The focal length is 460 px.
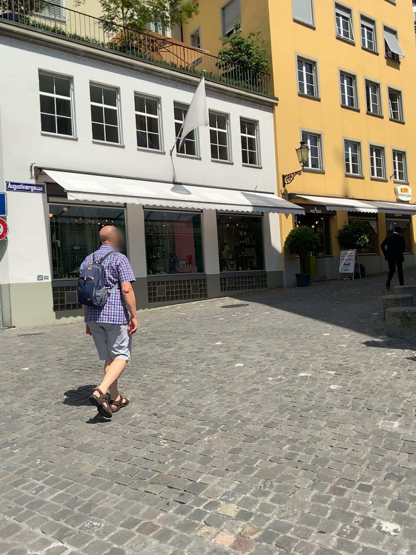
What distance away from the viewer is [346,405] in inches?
153

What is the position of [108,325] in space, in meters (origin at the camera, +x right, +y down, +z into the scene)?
(-0.88, 0.43, 4.05)

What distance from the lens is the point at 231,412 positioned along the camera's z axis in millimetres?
3848

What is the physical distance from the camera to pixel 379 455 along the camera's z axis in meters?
2.98

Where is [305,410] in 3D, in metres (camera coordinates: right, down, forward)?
(0.80, 1.10, 3.81)

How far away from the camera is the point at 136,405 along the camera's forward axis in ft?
13.8

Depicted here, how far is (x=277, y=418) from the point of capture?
365 cm

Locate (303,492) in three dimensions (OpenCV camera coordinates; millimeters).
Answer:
(525, 1200, 2566)

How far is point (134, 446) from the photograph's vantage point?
3.31 metres

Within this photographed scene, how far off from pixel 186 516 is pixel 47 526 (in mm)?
718

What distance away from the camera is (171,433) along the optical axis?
3.51 metres

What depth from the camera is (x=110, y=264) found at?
3.96 meters

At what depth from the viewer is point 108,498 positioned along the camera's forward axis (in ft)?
8.57

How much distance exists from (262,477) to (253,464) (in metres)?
0.17

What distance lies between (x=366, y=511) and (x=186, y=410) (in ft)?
6.23
